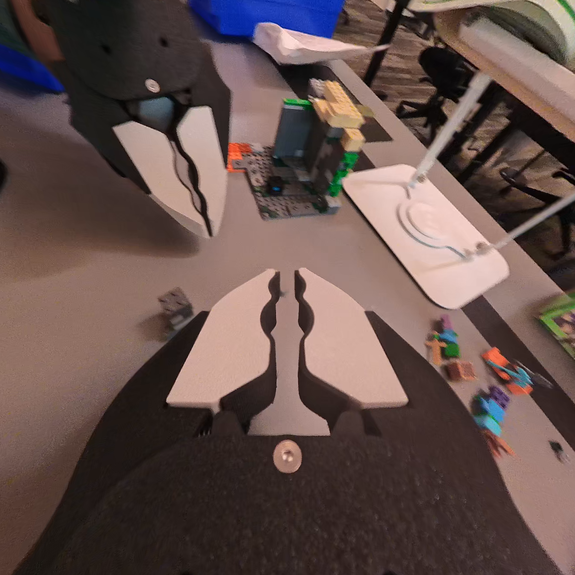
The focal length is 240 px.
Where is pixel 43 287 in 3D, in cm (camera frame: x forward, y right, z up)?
(18.8, -19.0, 0.0)

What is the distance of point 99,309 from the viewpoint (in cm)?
19.0

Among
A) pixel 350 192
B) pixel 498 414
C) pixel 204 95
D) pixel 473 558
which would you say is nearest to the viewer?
pixel 473 558

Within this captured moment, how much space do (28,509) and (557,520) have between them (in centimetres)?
37.3

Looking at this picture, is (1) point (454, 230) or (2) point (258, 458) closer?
(2) point (258, 458)

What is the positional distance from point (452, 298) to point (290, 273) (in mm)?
193

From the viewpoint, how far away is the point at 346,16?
10.034 feet

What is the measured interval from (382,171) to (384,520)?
16.29 inches

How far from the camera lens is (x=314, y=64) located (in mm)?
506

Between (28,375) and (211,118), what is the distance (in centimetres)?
21.4

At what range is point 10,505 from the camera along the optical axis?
13.3cm

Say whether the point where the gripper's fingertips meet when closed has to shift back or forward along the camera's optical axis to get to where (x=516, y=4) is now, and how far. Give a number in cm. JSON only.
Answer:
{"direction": "forward", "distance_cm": 2.6}

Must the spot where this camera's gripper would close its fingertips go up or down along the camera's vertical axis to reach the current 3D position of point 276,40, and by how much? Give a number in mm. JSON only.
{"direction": "up", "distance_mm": 413}

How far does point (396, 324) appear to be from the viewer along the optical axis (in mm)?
249

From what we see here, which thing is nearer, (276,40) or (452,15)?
(452,15)

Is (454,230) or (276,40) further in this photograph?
(276,40)

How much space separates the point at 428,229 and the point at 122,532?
0.367m

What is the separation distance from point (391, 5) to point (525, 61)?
220.94 inches

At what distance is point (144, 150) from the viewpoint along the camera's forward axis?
0.517 ft

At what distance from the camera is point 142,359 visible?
0.181 m

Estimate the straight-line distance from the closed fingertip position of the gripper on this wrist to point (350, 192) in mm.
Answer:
234

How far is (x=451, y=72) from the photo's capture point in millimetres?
1595

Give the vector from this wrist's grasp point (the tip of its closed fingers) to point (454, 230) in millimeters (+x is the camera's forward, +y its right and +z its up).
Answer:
(192, 232, 70)

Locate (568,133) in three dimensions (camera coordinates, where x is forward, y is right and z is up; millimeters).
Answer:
(190, 221, 121)

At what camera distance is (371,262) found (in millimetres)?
282

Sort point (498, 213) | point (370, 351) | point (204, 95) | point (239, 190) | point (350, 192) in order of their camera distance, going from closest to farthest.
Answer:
point (370, 351) < point (204, 95) < point (239, 190) < point (350, 192) < point (498, 213)

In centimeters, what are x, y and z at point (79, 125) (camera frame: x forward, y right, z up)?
(13.8, -11.9, 9.2)
